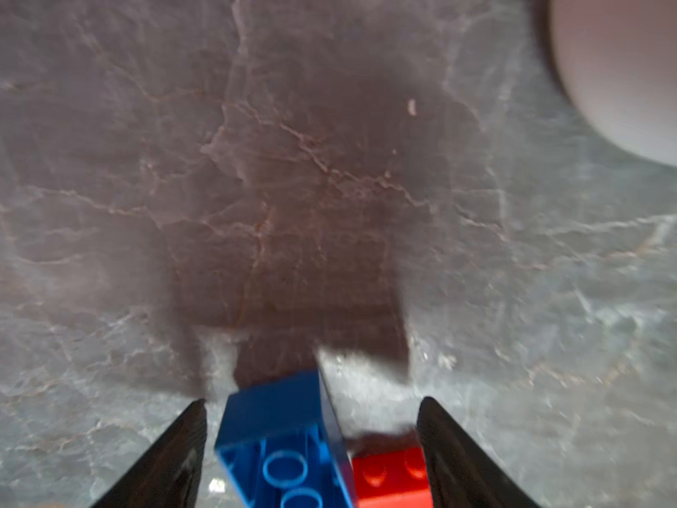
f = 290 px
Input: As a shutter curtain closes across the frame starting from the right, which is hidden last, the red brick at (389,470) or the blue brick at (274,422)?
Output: The blue brick
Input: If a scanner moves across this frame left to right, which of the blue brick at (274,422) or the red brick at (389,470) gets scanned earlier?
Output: The blue brick
